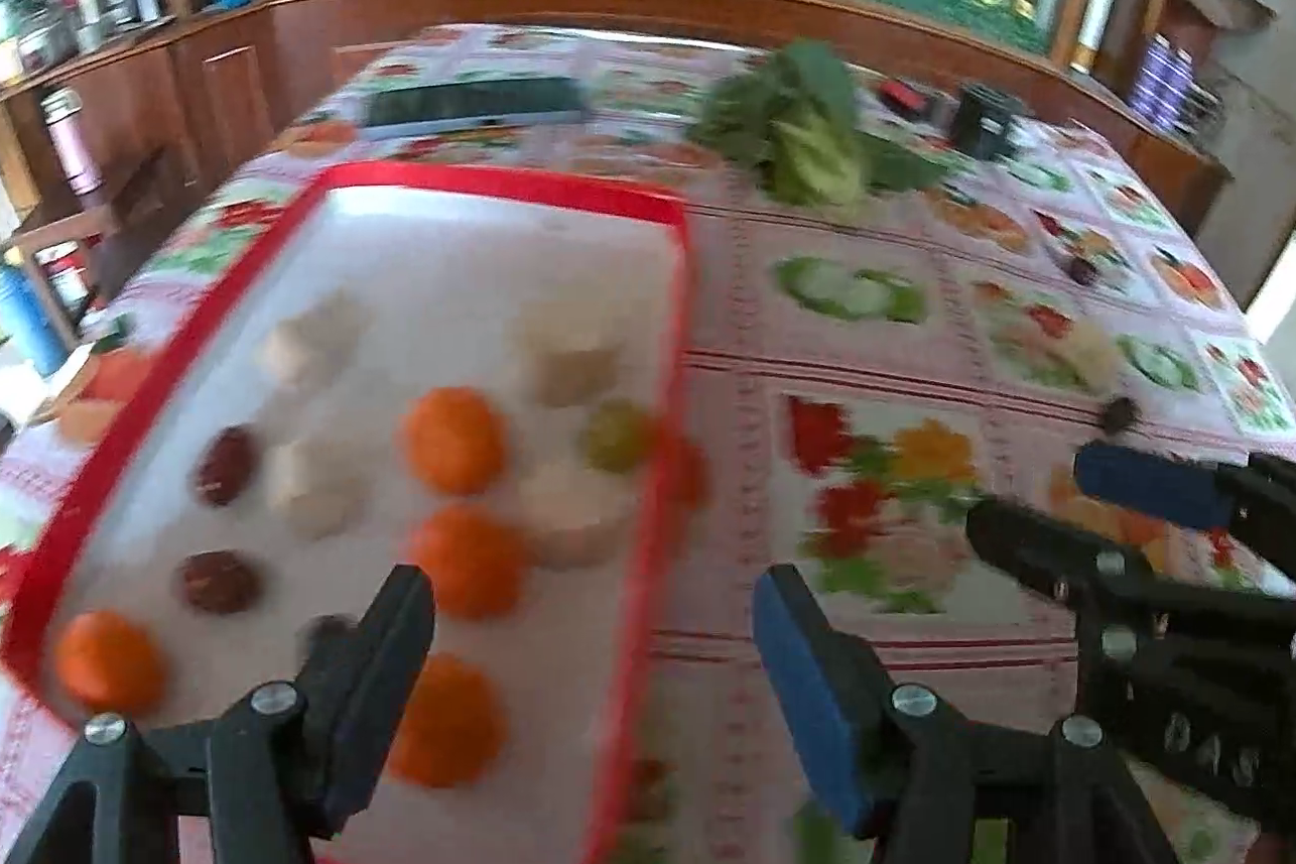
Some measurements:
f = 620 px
- Can I get the width of the pale peeled chunk located at 574,509? (in mm)
= 33
- Who's farther from the camera here, the pale peeled chunk located at 574,509 or the red-rimmed white tray?
= red-rimmed white tray
